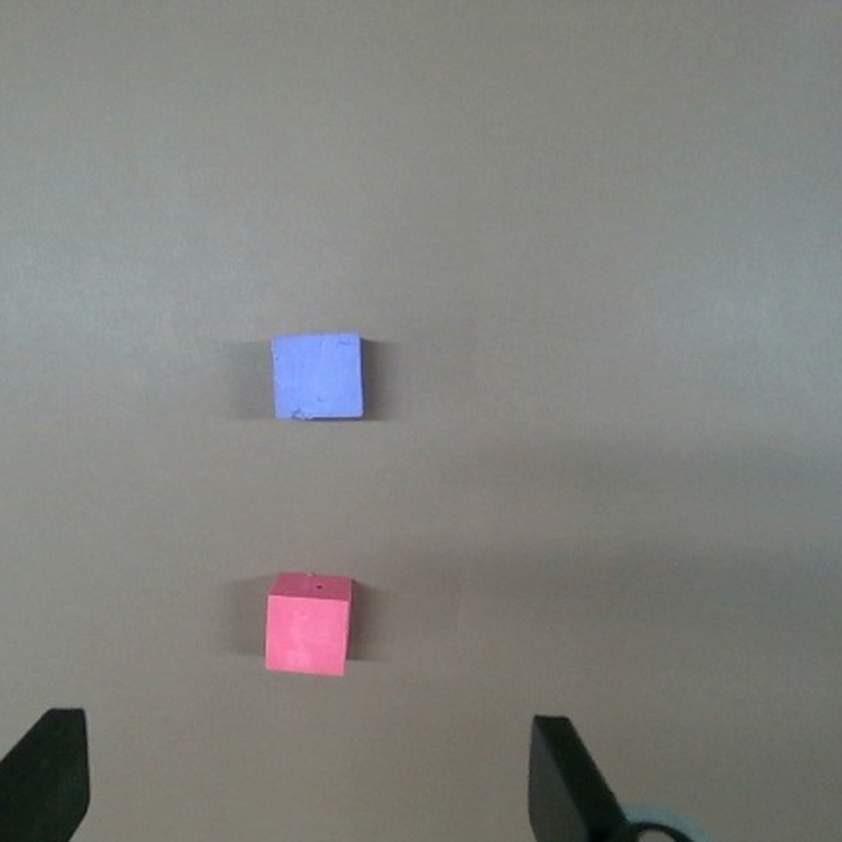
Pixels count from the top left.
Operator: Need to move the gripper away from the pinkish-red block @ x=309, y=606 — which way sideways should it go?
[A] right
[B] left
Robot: [A]
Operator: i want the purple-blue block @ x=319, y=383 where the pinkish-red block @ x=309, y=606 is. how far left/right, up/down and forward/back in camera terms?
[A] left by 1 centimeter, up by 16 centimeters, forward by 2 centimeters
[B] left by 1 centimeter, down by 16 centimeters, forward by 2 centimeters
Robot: [B]
